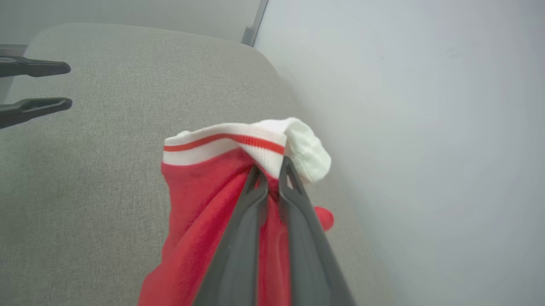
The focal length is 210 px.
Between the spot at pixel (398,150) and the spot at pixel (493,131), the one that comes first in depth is the spot at pixel (493,131).
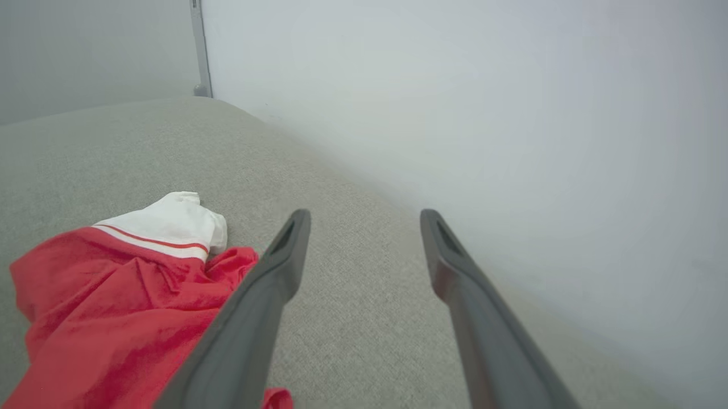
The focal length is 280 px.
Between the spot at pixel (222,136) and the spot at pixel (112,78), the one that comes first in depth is the spot at pixel (222,136).
